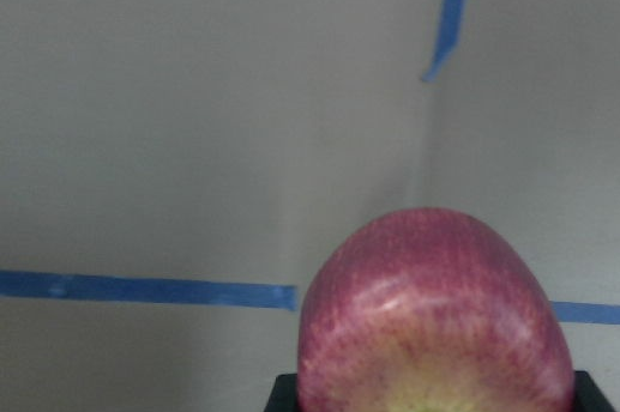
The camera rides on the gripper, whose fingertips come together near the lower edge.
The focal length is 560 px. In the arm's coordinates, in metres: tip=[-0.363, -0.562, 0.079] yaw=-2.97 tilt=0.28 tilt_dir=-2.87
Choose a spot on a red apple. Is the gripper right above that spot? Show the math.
Red apple: pixel (435, 368)
Going straight down, the gripper lands at: (430, 396)
Error right in the picture ~ -0.008 m
Error up in the picture ~ 0.019 m
Picture right, in the arm's axes = (cos(yaw), sin(yaw)) = (cos(-2.97), sin(-2.97)) = (-0.985, -0.171)
Picture up, in the arm's axes = (-sin(yaw), cos(yaw)) = (0.171, -0.985)
Move = error right * picture right + error up * picture up = -0.008 * (-0.985, -0.171) + 0.019 * (0.171, -0.985) = (0.011, -0.017) m
Target = tip + move = (-0.363, -0.562) + (0.011, -0.017) = (-0.352, -0.579) m
Distance to move = sqrt(0.011**2 + (-0.017)**2) = 0.02025 m
Lined up (within 0.02 m)? 0.02025 >= 0.02, so no
